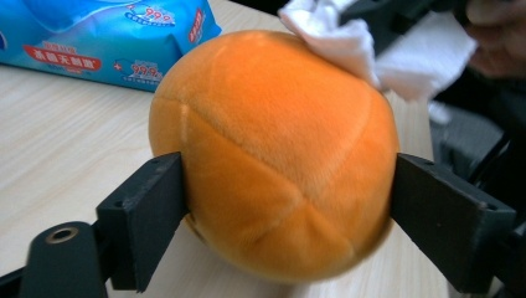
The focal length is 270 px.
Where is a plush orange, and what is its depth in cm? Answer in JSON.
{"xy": [277, 124], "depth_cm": 8.3}
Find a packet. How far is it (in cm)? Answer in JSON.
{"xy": [112, 41], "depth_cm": 21.6}
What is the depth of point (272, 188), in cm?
7.5
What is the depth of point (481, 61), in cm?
18.1
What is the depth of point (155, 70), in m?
0.232
